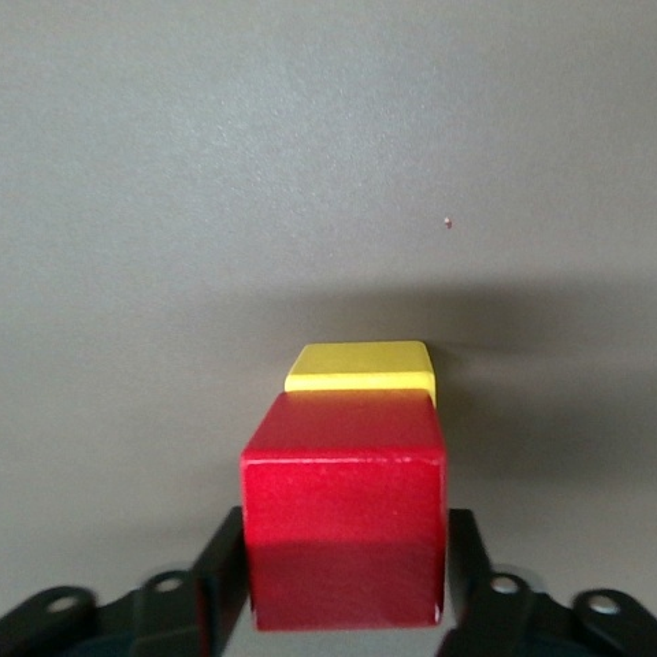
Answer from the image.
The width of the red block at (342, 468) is 4.9 centimetres.
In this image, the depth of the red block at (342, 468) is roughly 12.6 centimetres.
